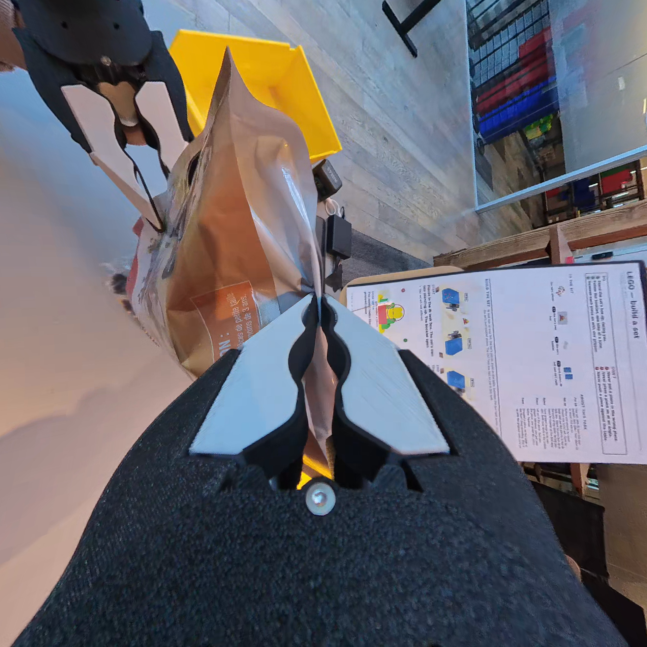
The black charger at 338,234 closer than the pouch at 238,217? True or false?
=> false
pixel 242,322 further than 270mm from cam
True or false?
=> false
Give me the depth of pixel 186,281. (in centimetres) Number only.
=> 16.3
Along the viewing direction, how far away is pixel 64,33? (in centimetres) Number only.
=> 18.0
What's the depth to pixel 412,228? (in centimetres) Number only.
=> 244.3
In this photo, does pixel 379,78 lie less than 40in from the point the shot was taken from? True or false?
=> false
